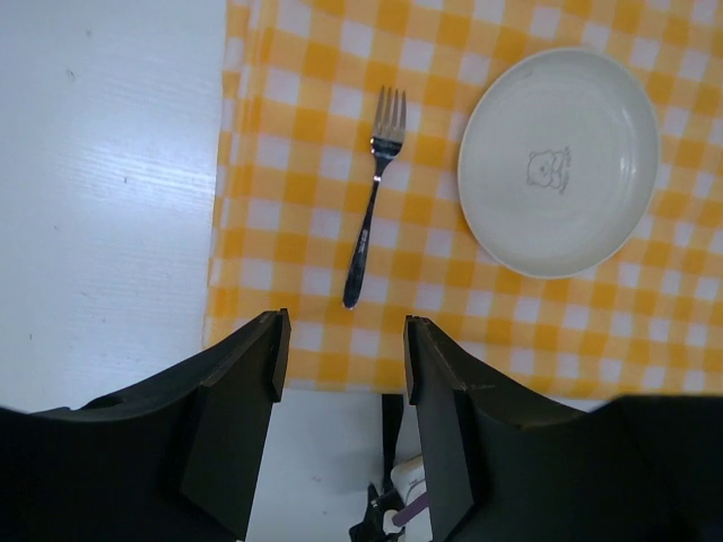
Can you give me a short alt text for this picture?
Gripper above a table set with a fork and plate

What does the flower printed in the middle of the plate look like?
The plate's print isn't a flower; it's a small outlined cartoon animal that looks like a bear.

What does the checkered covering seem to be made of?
Fabric, by the look of it

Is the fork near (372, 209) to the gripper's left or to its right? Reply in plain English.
Measured against the claw, the fork near (372, 209) lies right.

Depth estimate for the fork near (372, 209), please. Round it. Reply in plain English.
The camera sees the fork near (372, 209) at a depth of 0.38 metres.

